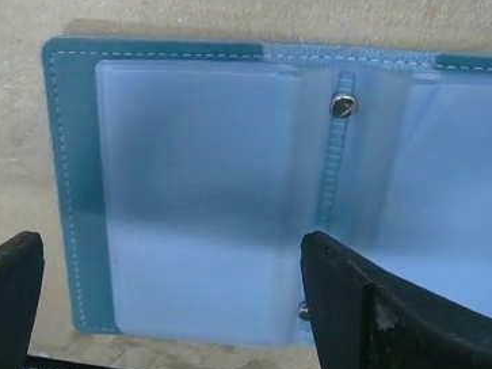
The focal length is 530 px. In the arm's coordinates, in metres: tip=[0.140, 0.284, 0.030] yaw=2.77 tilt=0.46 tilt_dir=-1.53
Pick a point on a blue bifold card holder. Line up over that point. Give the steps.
Blue bifold card holder: pixel (203, 153)
Spot straight below the gripper: (183, 212)
Error right in the picture ≈ 0.007 m
Error up in the picture ≈ 0.021 m
Picture right, in the arm's axes = (cos(yaw), sin(yaw)) = (cos(2.77), sin(2.77)) = (-0.932, 0.363)
Picture up, in the arm's axes = (-sin(yaw), cos(yaw)) = (-0.363, -0.932)
Move = error right × picture right + error up × picture up = 0.007 × (-0.932, 0.363) + 0.021 × (-0.363, -0.932) = (-0.014, -0.017) m
New position = tip + move = (0.140, 0.284) + (-0.014, -0.017) = (0.126, 0.267) m
Distance to move = √((-0.014)² + (-0.017)²) = 0.022 m
Lined up before the move (within 0.02 m)? 0.022 ≥ 0.02, so no
